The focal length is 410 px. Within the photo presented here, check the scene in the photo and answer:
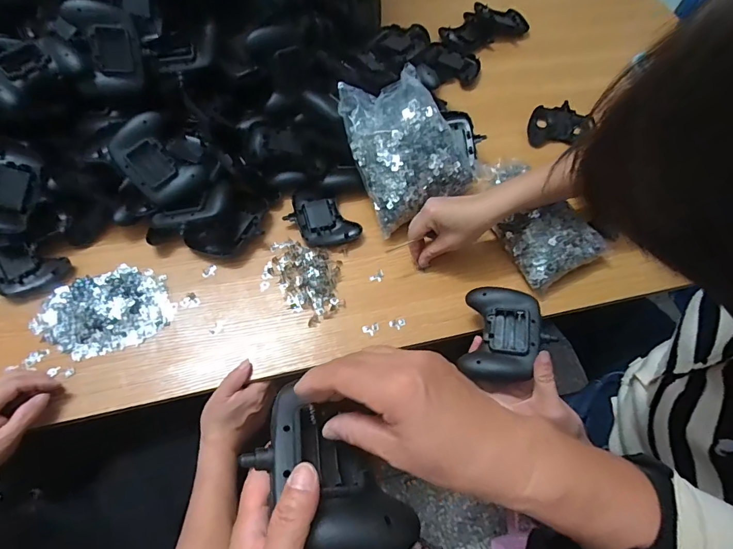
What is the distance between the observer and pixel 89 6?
54.5 cm

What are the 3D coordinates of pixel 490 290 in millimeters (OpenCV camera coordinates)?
(159, 20, 521)

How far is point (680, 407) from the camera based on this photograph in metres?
0.407

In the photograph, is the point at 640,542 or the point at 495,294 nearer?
the point at 640,542

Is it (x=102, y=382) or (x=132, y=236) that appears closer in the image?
(x=102, y=382)

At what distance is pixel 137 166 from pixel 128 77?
0.464 ft

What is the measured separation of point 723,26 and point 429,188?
44.1cm

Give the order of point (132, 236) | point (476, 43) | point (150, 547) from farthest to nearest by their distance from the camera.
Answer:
1. point (476, 43)
2. point (132, 236)
3. point (150, 547)

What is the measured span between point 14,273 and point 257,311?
354mm

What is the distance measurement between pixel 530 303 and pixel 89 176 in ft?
2.035

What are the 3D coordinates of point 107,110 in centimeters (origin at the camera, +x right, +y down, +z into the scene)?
(-38.1, -24.1, 59.6)

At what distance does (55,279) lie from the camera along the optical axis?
0.582 m

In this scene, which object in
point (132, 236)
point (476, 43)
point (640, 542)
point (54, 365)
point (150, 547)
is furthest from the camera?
point (476, 43)

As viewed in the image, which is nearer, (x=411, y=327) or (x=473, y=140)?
(x=411, y=327)

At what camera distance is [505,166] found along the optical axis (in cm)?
66.8

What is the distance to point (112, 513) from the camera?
1.614ft

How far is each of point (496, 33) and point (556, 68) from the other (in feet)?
0.554

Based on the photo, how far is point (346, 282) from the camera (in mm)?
584

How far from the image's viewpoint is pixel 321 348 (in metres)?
0.538

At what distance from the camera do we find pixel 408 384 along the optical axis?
0.219 meters

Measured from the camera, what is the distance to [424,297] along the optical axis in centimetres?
58.2

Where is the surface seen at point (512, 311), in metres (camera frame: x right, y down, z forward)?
(0.179, 0.046, 0.498)

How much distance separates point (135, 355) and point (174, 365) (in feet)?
0.175
